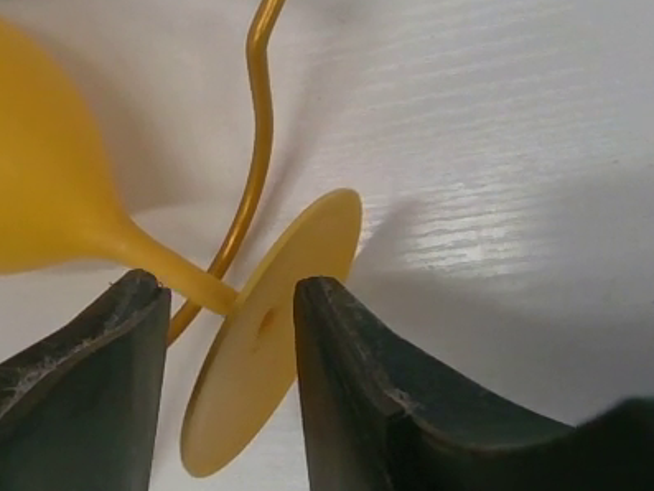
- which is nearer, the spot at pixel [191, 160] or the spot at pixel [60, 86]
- Comparing the spot at pixel [191, 160] and the spot at pixel [60, 86], the smaller distance from the camera belongs to the spot at pixel [60, 86].
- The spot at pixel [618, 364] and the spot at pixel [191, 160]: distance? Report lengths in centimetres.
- Going straight from the spot at pixel [618, 364] to the spot at pixel [191, 160] covers 13.1 cm.
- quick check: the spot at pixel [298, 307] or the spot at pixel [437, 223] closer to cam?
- Out of the spot at pixel [298, 307] and the spot at pixel [437, 223], closest to the camera is the spot at pixel [298, 307].
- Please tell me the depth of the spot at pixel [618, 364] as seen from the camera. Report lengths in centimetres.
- Relative to the camera, the spot at pixel [618, 364] sits at a depth of 18.5 cm.
